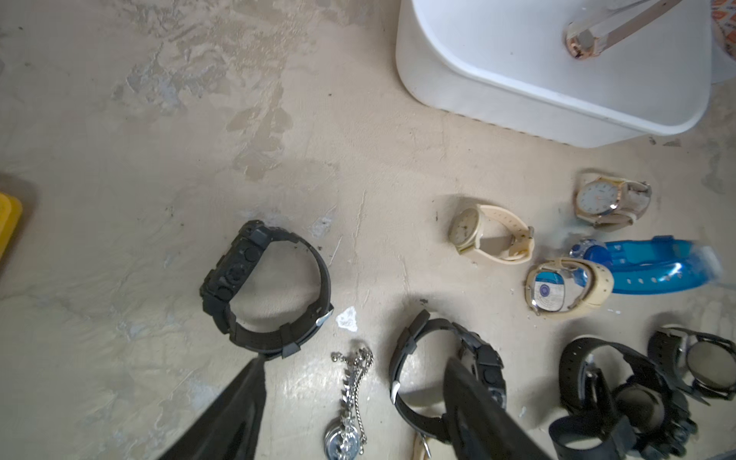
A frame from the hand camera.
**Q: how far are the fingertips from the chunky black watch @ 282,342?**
88 mm

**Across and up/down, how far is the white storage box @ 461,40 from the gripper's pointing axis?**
96 mm right, then 121 mm up

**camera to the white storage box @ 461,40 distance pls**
232 mm

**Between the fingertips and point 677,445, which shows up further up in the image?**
the fingertips

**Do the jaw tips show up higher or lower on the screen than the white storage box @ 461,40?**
lower

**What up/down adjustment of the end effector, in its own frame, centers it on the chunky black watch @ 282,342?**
52 mm down

